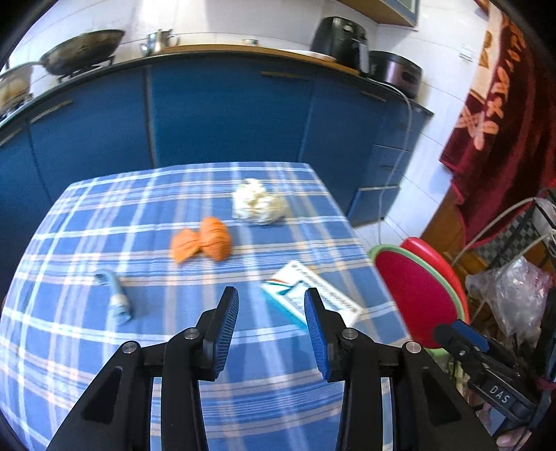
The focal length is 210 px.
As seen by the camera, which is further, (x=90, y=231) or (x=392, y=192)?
(x=392, y=192)

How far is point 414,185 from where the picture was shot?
1.030 metres

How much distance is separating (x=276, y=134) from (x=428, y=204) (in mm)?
959

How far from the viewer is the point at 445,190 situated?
0.854 meters

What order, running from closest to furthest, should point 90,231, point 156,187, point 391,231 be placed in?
point 90,231
point 156,187
point 391,231

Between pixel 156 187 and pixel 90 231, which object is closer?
pixel 90 231

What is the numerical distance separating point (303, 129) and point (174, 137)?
1.311 feet

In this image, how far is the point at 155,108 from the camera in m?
0.402

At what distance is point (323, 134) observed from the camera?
2.214 feet

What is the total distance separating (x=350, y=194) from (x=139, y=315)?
3.256ft

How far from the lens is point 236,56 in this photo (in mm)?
390

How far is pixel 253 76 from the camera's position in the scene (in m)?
0.450

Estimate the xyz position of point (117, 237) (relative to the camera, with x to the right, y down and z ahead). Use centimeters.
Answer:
(-21.0, 0.1, 23.4)

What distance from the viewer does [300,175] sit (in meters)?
0.400

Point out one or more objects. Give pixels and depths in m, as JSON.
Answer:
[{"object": "worktop", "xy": [146, 222], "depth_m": 0.260}]

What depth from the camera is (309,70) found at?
0.486 m

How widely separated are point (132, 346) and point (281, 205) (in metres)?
0.232

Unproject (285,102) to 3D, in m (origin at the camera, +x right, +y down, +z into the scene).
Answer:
(0.037, -0.395, 0.539)
